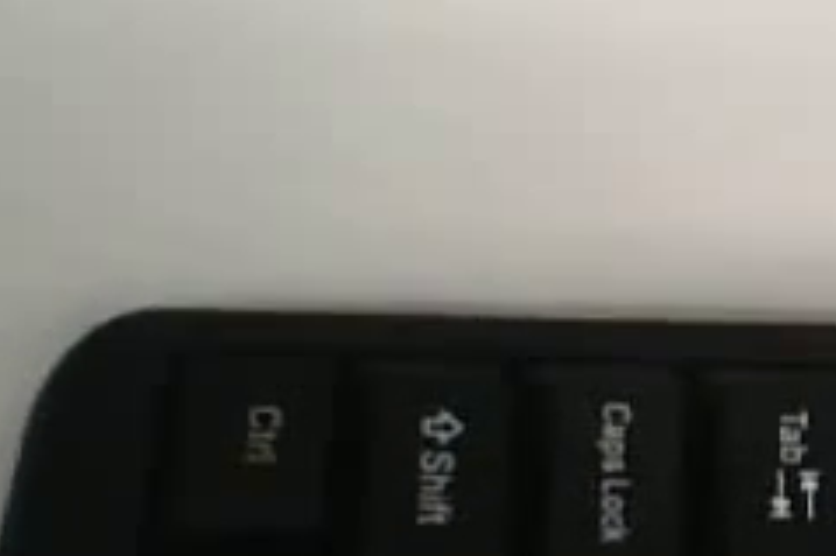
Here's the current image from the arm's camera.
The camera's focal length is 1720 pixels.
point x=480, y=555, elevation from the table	1.9 centimeters
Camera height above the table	19.1 centimeters
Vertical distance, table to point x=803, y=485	2.0 centimeters
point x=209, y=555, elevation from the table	1.5 centimeters
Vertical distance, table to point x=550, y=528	2.0 centimeters
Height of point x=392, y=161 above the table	0.0 centimeters
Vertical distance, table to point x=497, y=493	1.9 centimeters
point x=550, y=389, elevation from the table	1.8 centimeters
